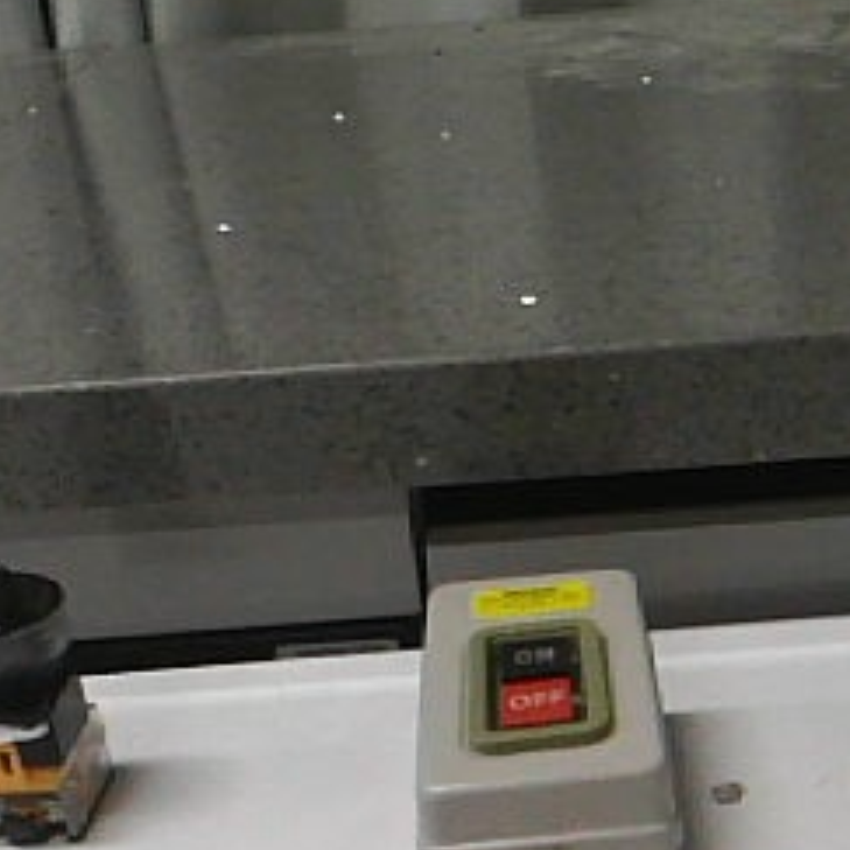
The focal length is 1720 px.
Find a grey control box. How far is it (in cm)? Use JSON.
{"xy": [547, 771], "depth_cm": 37.6}
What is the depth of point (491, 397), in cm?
48.8
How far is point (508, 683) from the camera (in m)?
0.405
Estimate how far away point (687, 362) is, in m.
0.484
